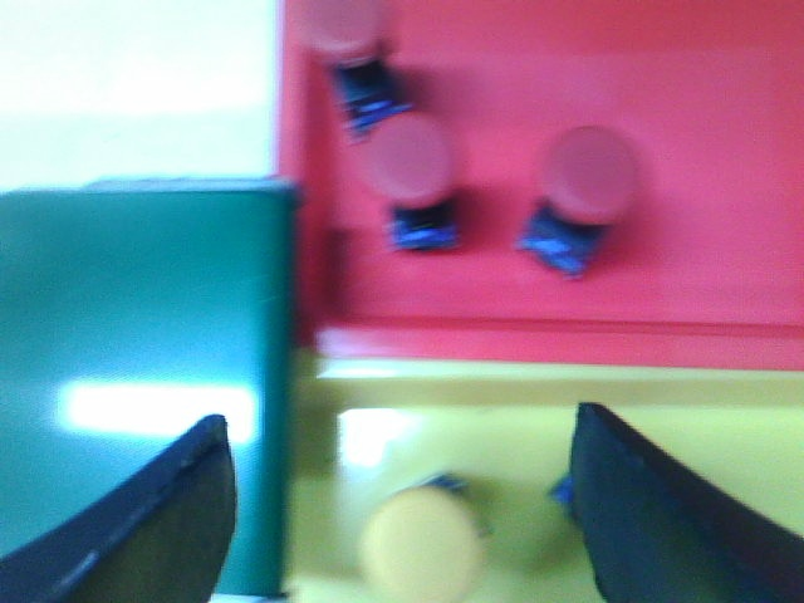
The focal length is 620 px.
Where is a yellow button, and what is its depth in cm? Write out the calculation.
Pixel: (421, 547)
Edge pixels: (367, 579), (481, 519)
Size in the image = √((481 − 367)² + (579 − 519)²) = 129 px
True size ≈ 4.2 cm
Distance = focal length × true size / size in the image = 620 × 4.2 / 129 = 20.2 cm
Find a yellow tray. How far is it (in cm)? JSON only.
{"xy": [503, 440], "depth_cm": 27.9}
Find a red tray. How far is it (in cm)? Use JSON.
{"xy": [704, 102], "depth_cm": 31.1}
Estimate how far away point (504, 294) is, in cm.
29.3
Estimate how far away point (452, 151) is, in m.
0.230
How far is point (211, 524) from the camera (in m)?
0.103
